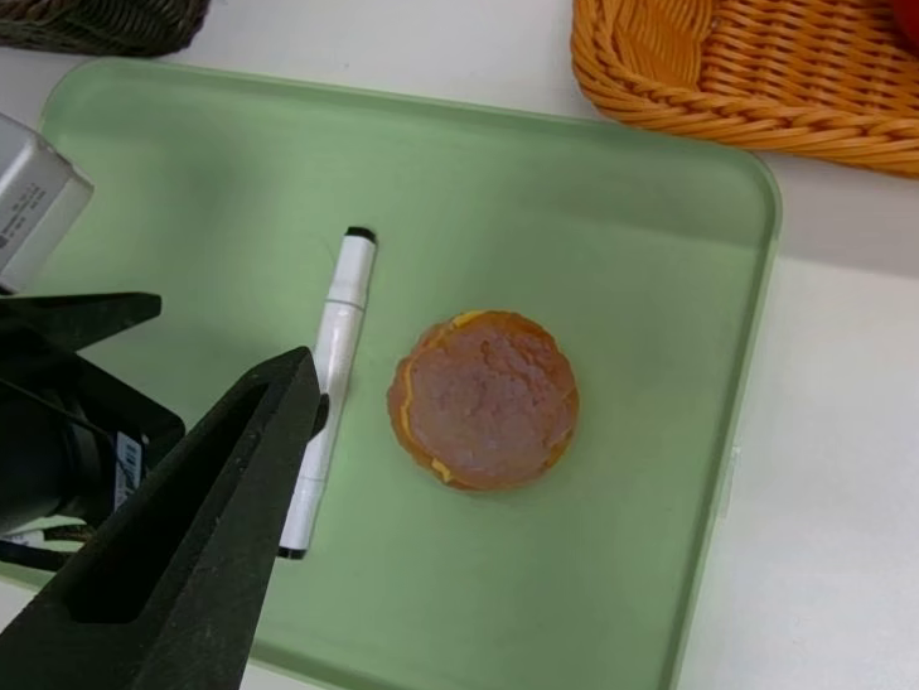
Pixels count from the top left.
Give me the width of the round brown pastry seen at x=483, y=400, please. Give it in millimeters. Somewhere near 73 millimeters.
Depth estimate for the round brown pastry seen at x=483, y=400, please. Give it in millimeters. 309 millimeters or so.
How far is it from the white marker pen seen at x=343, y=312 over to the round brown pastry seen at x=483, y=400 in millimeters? roughly 104 millimeters
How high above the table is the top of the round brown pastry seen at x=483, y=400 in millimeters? It reaches 59 millimeters.
